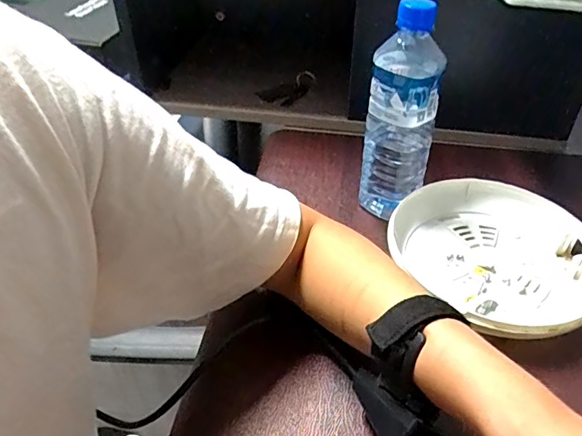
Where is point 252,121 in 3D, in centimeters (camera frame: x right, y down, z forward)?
(-4.8, -13.2, 66.8)

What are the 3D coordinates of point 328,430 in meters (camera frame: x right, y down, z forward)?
(0.028, 0.152, 0.333)

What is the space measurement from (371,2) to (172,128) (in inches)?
13.52

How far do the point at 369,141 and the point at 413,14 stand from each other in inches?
5.10

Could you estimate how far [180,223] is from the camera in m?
0.306

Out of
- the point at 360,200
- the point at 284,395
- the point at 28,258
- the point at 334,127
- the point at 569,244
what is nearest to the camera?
the point at 28,258

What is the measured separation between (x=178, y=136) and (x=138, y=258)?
0.081 meters

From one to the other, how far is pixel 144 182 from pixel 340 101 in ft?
1.536

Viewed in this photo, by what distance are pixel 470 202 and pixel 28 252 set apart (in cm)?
42.6

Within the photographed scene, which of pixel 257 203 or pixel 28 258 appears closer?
pixel 28 258

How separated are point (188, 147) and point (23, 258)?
11.3 centimetres

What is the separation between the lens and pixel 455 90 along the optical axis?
751 mm

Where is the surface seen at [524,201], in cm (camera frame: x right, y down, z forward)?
(25.9, -1.9, 49.6)

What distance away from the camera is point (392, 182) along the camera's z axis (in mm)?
500

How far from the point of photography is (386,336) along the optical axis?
0.913 ft

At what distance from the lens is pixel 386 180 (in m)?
0.503

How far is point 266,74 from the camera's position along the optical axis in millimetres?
735

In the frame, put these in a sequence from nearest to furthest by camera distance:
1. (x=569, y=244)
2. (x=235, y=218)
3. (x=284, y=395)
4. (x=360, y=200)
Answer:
(x=235, y=218) < (x=284, y=395) < (x=569, y=244) < (x=360, y=200)

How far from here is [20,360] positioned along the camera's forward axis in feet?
0.752

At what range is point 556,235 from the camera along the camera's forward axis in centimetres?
45.9

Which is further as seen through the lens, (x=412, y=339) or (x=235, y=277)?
(x=235, y=277)

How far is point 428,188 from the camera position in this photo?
19.51 inches
